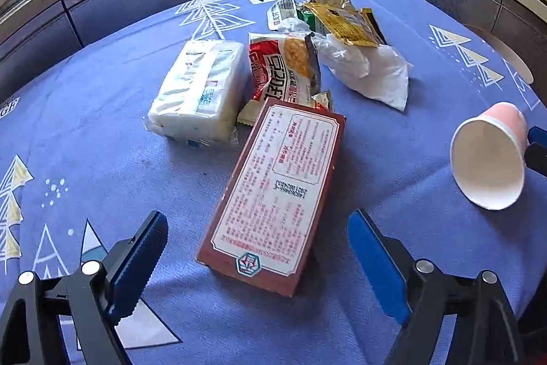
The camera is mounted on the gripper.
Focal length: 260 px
Comparing the yellow foil wrapper at <343, 21> and the red-brown printed carton, the more distant object is the yellow foil wrapper.
The scene depth at the blue tablecloth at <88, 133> is nine inches.
The red-brown printed carton is roughly two inches across.
From the lens, the red snack wrapper at <284, 71> is about eight inches away.
The actual distance between the white tissue pack at <197, 91> and the white plastic bag at <372, 71> is close to six inches.
